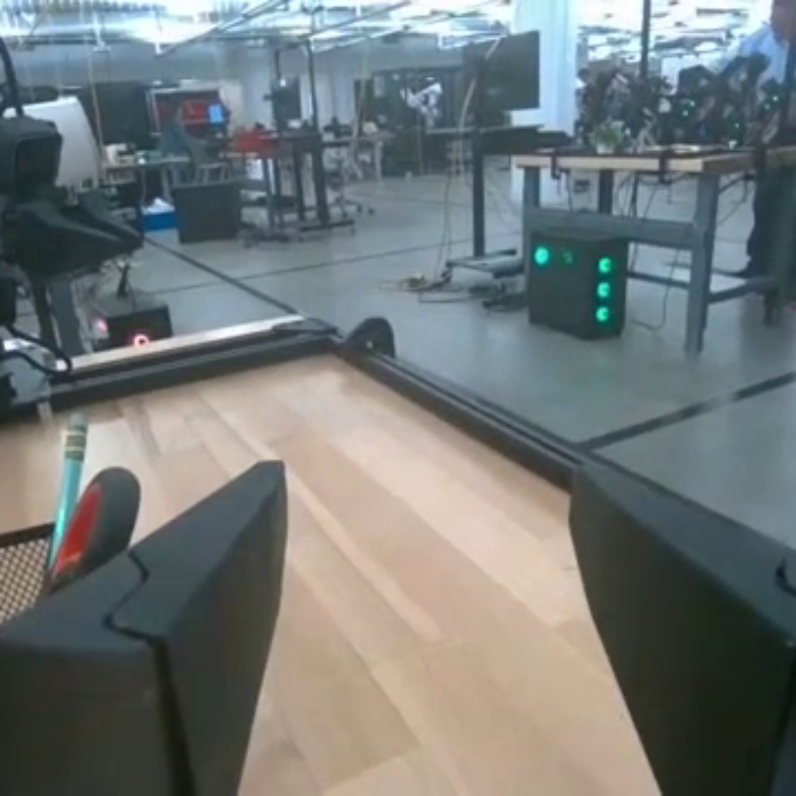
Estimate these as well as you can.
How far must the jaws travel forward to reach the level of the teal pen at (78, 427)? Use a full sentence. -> In the pointing direction, the distance still to close between the jaws and the teal pen at (78, 427) is 18.4 centimeters.
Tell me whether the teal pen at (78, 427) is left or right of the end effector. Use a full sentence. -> To line up with the teal pen at (78, 427), the gripper must shift left.
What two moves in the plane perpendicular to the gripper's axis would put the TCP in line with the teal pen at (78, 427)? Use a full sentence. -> To center the teal pen at (78, 427) on the tool axis, the gripper moves 13.1 centimeters to the left and 6.3 centimeters down.
